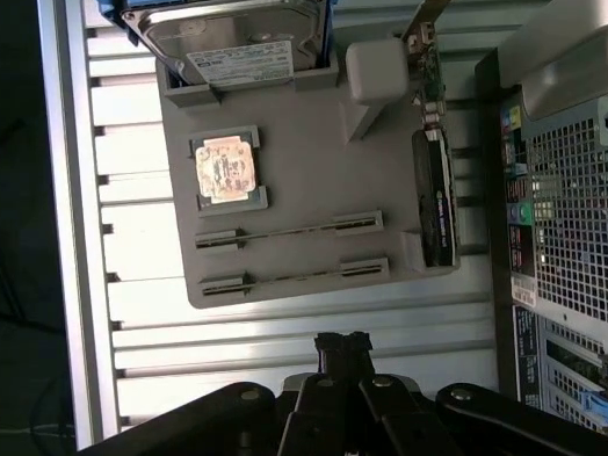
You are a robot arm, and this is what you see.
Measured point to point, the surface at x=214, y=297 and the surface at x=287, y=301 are 61 millimetres apart.
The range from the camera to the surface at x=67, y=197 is 373 millimetres.
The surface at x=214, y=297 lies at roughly 348 millimetres from the camera.
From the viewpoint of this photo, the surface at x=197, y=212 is 355 millimetres away.
